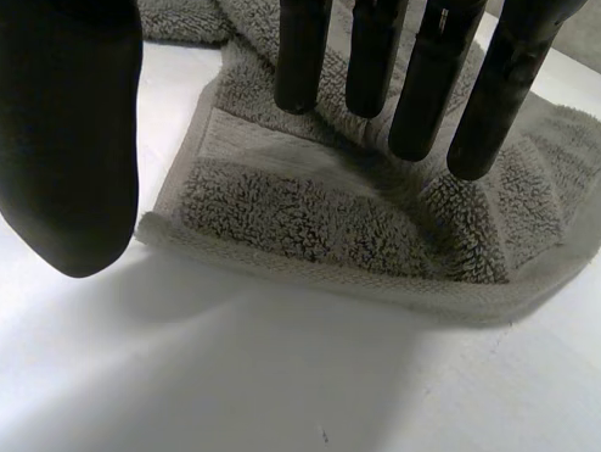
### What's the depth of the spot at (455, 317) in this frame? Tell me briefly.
About 15.8cm from the camera.

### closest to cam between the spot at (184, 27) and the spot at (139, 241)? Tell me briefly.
the spot at (139, 241)

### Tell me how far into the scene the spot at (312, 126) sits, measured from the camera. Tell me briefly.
Close to 21.2cm.

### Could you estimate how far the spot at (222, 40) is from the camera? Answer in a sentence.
It's about 25.2cm away.

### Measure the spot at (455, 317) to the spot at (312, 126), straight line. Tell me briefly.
Around 10.3cm, point to point.

